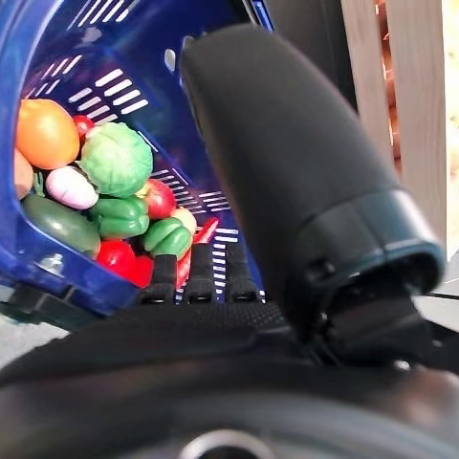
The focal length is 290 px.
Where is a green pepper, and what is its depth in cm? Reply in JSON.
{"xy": [120, 219], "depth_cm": 42.3}
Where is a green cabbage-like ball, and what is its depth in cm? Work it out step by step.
Position in the image: (116, 162)
Opposite edges: (91, 183), (139, 136)
Apparent span = √((139 - 91)² + (183 - 136)²) = 67 px
Real span ≈ 9.1 cm
Distance from the camera = focal length × real span / apparent span = 290 × 9.1 / 67 = 39.4 cm
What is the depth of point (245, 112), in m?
0.068
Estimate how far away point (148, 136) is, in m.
0.429
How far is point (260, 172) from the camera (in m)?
0.063
